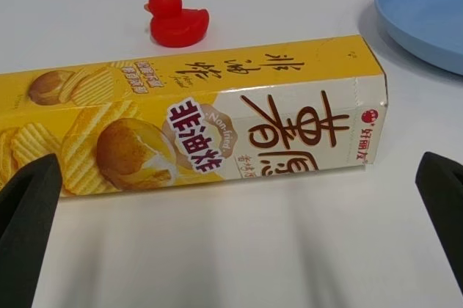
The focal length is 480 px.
What's the camera depth reading for the duck?
=> 383 mm
Edge to edge, how wide is the duck?
=> 35 mm
The duck — how long is it?
=> 51 mm
